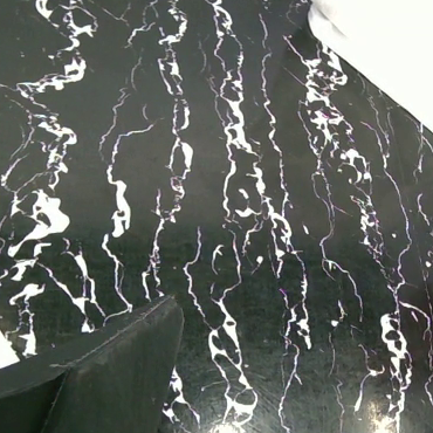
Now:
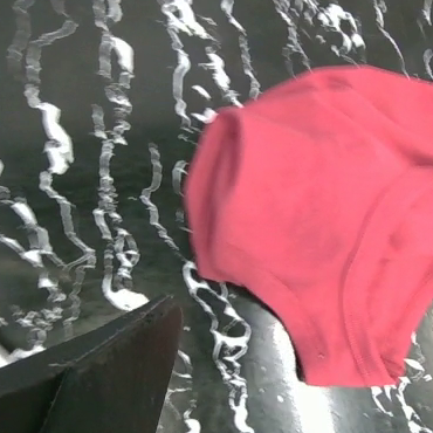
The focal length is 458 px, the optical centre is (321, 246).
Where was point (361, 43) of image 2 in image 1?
[368, 177]
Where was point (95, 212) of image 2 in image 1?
[142, 274]
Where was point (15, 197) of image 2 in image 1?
[76, 250]
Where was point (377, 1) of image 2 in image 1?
[384, 153]
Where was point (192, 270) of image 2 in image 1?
[214, 337]
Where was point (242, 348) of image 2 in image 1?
[249, 415]
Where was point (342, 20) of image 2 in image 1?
[356, 159]
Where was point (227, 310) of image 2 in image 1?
[240, 378]
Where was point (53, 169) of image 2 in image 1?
[113, 232]
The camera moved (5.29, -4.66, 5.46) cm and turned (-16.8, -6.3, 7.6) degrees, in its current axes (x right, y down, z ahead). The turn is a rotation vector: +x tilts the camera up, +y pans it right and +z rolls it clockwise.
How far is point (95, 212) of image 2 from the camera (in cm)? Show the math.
Match in image 1: (142, 274)
Lens distortion: small
With the camera's turn undone = (142, 274) rotated by (16.8, 6.3, -7.6) degrees = (192, 160)
Parallax in x = 192 - 95 = 97 px
Pixels from centre = 192 - 321 = -129 px
Depth = (focal length * move right - pixels from centre * move ahead) / parallax = (458 * 5.29 - (-129) * 5.46) / 97 = (2422.82 - (-704.34)) / 97 = 3127.16 / 97 = 32.2 cm
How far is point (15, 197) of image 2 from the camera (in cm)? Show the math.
Match in image 1: (76, 250)
Lens distortion: small
With the camera's turn undone = (76, 250) rotated by (16.8, 6.3, -7.6) degrees = (125, 145)
Parallax in x = 125 - 15 = 110 px
Pixels from centre = 125 - 321 = -196 px
Depth = (focal length * move right - pixels from centre * move ahead) / parallax = (458 * 5.29 - (-196) * 5.46) / 110 = (2422.82 - (-1070.16)) / 110 = 3492.98 / 110 = 31.8 cm
